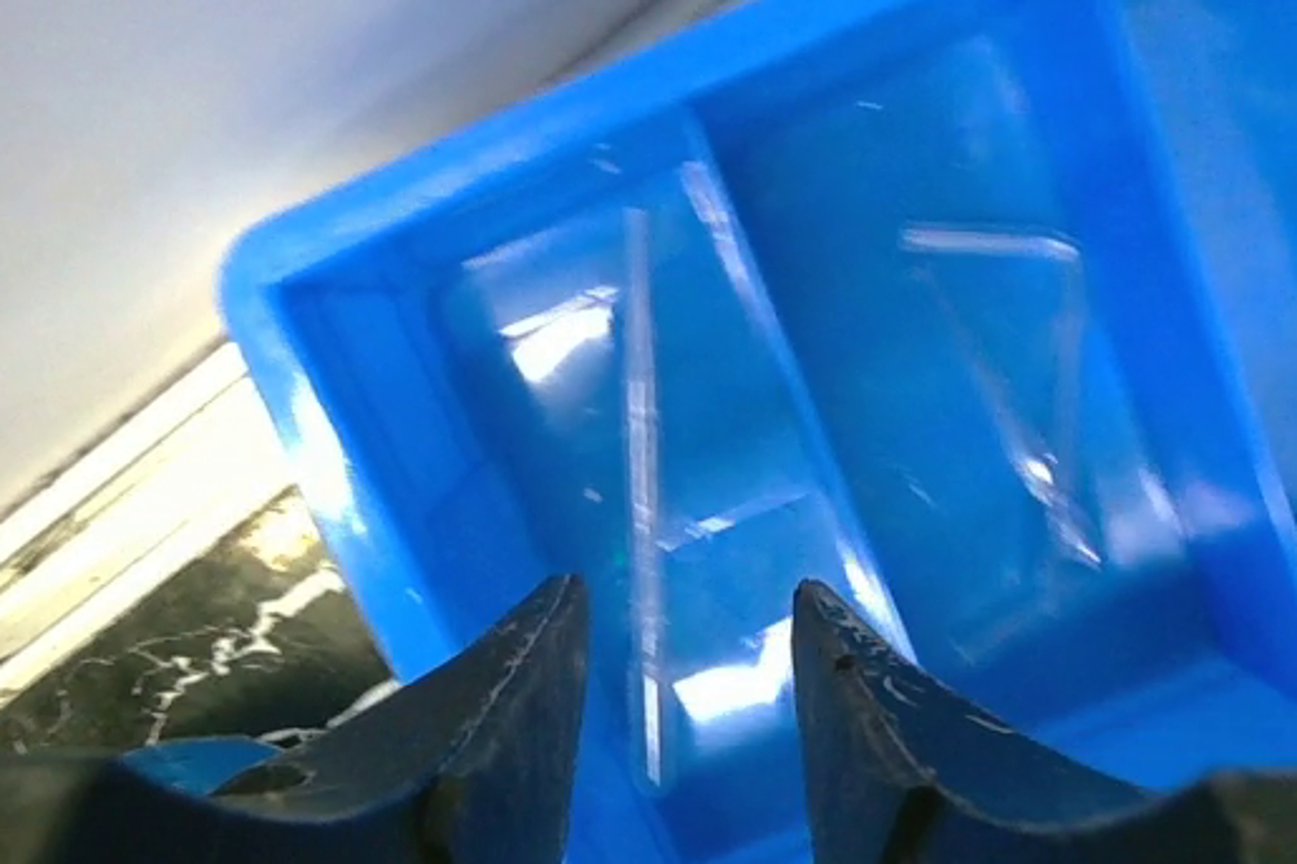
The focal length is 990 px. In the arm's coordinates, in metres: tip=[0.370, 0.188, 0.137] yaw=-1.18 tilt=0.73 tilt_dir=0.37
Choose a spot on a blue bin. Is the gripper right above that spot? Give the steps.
Blue bin: pixel (1023, 285)
Where the gripper would land: (679, 487)
Error right in the picture ≈ 0.088 m
Error up in the picture ≈ 0.054 m
Picture right, in the arm's axes = (cos(yaw), sin(yaw)) = (cos(-1.18), sin(-1.18)) = (0.381, -0.925)
Picture up, in the arm's axes = (-sin(yaw), cos(yaw)) = (0.925, 0.381)
Move = error right × picture right + error up × picture up = 0.088 × (0.381, -0.925) + 0.054 × (0.925, 0.381) = (0.083, -0.061) m
New position = tip + move = (0.370, 0.188) + (0.083, -0.061) = (0.453, 0.127) m
Distance to move = √(0.083² + (-0.061)²) = 0.103 m
Lined up (within 0.02 m)? 0.103 ≥ 0.02, so no
